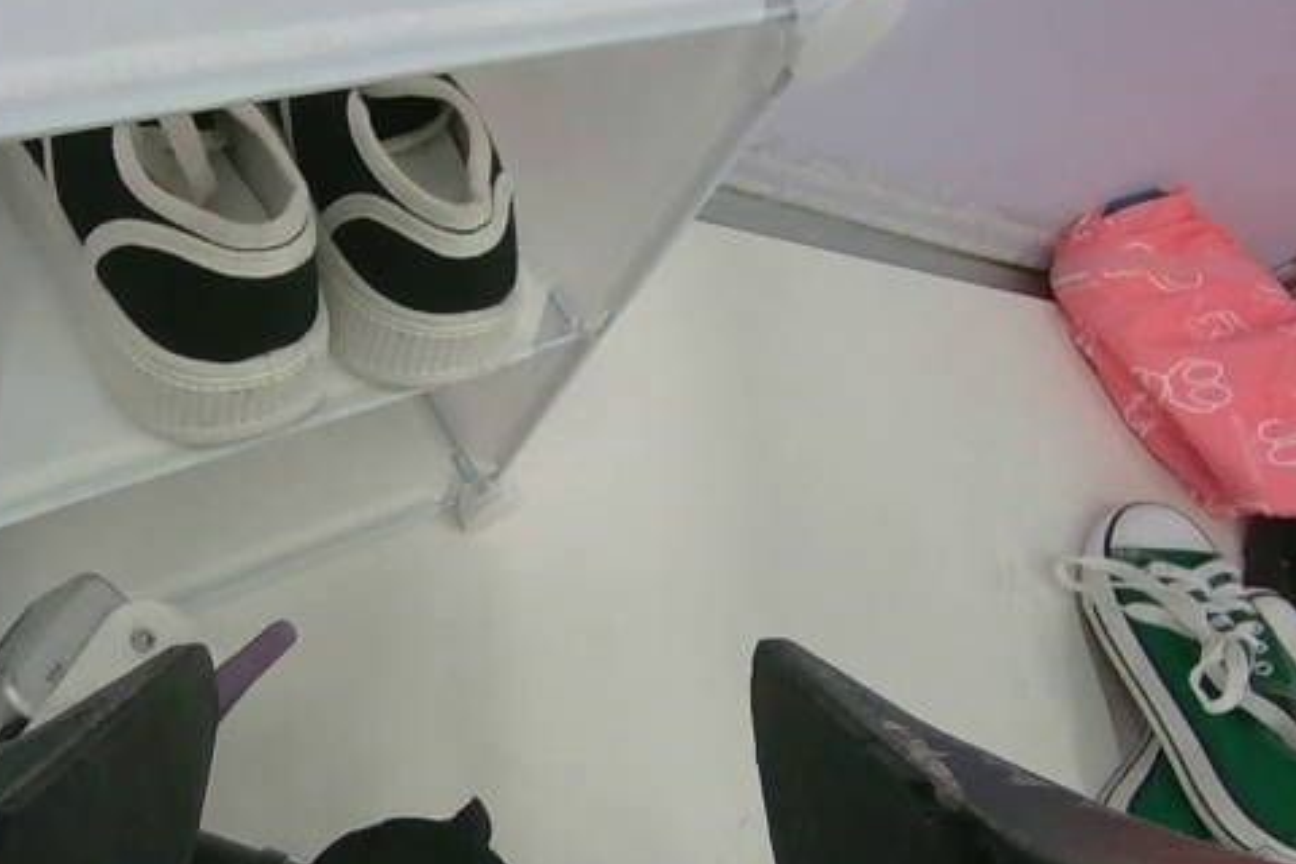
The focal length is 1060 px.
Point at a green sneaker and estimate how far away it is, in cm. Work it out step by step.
Pixel: (1248, 741)
Edge pixels: (1154, 728), (1284, 646)
Size in pixels = sqrt((1284 - 1154)^2 + (728 - 646)^2) = 154 px
Physical size: about 8.9 cm
Distance from the camera = focal length * physical size / size in pixels = 1060 * 8.9 / 154 = 61.3 cm
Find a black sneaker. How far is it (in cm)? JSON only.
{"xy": [403, 168], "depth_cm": 35.2}
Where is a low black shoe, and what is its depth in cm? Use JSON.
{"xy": [187, 222], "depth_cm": 30.3}
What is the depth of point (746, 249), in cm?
70.9
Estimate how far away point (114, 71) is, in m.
0.197
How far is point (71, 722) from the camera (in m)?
0.111
